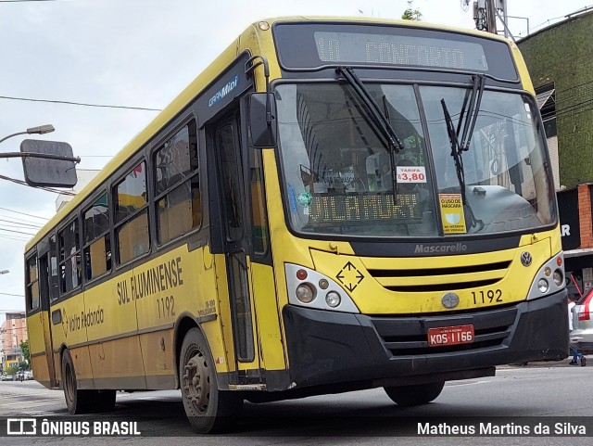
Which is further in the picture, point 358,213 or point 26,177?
point 26,177

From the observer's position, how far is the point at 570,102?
87.5ft

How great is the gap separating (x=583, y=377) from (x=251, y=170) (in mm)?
7482

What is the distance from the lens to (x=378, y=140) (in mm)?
7098

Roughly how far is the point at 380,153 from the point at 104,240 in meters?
5.77

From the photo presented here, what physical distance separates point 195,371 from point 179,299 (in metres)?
0.83

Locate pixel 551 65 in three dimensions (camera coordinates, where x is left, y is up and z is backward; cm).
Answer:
(-776, 479, -2752)

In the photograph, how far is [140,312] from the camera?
1016cm

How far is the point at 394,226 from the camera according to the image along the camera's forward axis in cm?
693

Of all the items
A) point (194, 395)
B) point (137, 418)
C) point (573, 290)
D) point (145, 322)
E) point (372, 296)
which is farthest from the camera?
point (573, 290)

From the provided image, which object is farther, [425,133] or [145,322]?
[145,322]

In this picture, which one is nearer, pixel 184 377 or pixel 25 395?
pixel 184 377

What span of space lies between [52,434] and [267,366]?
4321 mm

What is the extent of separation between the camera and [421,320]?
22.2 ft

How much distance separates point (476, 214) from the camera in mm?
7219

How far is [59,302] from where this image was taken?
15117 mm

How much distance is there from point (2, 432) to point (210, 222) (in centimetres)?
461

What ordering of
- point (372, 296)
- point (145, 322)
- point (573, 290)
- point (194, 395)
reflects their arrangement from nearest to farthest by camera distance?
point (372, 296) < point (194, 395) < point (145, 322) < point (573, 290)

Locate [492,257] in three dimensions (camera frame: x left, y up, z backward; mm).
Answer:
(-1541, -270, -7121)

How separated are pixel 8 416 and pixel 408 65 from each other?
32.8ft

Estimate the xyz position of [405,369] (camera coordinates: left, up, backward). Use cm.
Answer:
(-81, -109, -673)

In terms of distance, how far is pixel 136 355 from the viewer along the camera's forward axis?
1044 centimetres

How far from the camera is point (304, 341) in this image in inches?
260
